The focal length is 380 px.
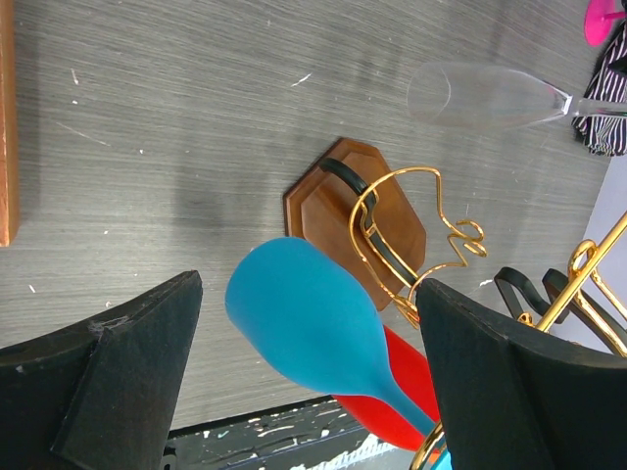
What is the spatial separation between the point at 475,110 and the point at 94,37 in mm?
428

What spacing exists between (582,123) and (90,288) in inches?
28.32

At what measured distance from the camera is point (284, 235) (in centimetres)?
40.3

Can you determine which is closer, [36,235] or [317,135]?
[36,235]

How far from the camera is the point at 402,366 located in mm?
303

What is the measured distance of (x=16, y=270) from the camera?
29.2 cm

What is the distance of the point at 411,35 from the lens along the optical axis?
1.344ft

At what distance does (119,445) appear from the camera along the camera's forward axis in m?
0.09

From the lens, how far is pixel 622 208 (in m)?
0.74

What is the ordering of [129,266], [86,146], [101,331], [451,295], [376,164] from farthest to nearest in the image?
1. [376,164]
2. [129,266]
3. [86,146]
4. [451,295]
5. [101,331]

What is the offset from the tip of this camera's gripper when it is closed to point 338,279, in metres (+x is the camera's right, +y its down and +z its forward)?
(0.017, 0.009, 0.082)

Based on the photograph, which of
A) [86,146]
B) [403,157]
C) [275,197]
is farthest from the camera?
[403,157]

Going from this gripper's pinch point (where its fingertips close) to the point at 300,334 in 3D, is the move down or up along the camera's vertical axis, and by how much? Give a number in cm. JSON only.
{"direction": "down", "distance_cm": 3.7}

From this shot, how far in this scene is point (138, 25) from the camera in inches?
11.21

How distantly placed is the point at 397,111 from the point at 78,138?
31.4cm

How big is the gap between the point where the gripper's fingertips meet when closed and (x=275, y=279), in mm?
86

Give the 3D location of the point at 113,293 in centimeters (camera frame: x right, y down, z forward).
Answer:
(-17.5, 4.9, 33.3)

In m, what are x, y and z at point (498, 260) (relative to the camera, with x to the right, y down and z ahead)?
(0.300, 0.039, 0.621)

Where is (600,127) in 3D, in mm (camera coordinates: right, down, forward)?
(467, -178, 618)

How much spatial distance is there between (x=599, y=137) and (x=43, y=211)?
2.532 feet

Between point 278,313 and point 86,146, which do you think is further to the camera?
point 86,146

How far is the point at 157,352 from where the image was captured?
0.11 meters

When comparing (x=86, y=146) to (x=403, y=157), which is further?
(x=403, y=157)

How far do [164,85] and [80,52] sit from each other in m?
0.06

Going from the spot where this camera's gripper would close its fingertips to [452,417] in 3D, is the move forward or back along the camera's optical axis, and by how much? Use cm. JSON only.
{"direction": "back", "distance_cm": 3.8}

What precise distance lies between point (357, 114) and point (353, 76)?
1.46 inches

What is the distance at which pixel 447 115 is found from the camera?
470mm
